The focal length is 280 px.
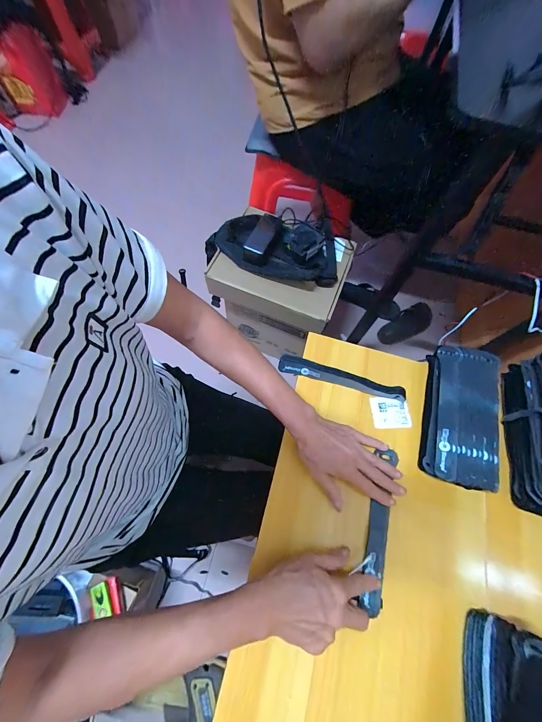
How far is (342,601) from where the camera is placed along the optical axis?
301 millimetres

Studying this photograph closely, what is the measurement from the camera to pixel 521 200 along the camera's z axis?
1.667ft

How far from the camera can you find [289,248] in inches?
28.10

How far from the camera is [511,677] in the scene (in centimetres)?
30.0

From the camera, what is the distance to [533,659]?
0.967ft

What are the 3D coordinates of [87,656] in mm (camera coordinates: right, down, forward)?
(-161, 259, 249)

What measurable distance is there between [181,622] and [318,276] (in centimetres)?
67.6

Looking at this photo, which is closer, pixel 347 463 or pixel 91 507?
pixel 91 507

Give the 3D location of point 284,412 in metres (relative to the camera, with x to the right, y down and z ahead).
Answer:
(0.017, 0.067, 0.374)

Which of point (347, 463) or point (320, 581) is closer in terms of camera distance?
point (320, 581)

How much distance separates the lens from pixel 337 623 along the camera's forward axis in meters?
0.294

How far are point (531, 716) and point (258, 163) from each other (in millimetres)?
1078

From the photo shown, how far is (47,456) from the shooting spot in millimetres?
197

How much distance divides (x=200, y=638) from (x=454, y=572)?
0.347 metres

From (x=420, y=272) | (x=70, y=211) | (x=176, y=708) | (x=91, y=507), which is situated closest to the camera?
(x=70, y=211)

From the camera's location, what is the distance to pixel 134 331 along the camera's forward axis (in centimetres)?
29.0

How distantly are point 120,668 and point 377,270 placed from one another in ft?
3.824

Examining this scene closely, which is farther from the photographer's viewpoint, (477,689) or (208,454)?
(208,454)

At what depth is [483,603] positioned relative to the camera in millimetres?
369

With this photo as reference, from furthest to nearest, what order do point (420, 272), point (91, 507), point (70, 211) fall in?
point (420, 272), point (91, 507), point (70, 211)

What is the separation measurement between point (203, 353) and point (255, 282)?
386 millimetres

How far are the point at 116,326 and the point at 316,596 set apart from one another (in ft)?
1.116

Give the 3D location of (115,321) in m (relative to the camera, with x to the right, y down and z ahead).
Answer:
(-0.140, -0.036, 0.256)
